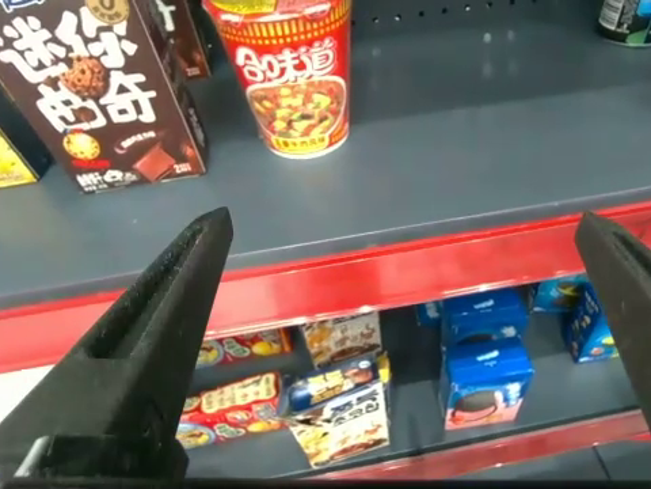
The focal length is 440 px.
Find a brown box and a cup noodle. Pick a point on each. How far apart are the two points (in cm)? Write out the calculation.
Brown box: pixel (84, 88), depth: about 25.6 cm
Cup noodle: pixel (290, 75), depth: about 27.0 cm
Gap across the image: about 12.0 cm
Depth gap = 27.0 - 25.6 = 1.4 cm
Total distance = sqrt(gap across the image^2 + depth gap^2) = sqrt(12.0^2 + 1.4^2) = 12.1 cm
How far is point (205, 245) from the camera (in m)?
0.105
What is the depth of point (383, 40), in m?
0.436
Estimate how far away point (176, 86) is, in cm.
28.0
